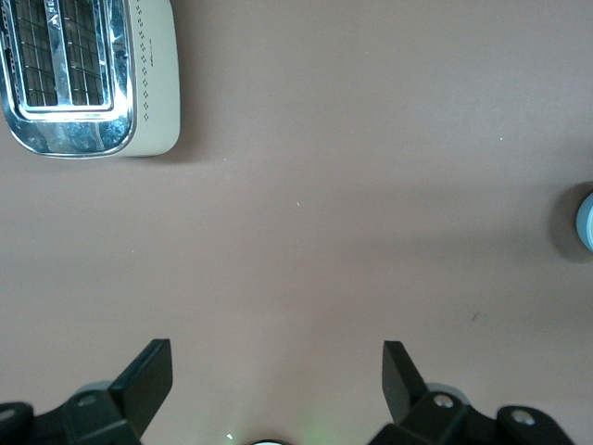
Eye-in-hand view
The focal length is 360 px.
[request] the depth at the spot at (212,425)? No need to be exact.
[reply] Approx. 68 centimeters.
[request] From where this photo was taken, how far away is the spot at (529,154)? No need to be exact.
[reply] Approx. 57 centimeters.
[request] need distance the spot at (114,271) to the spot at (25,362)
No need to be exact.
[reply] Approx. 26 centimeters.
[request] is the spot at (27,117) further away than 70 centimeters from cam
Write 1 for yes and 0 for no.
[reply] 0
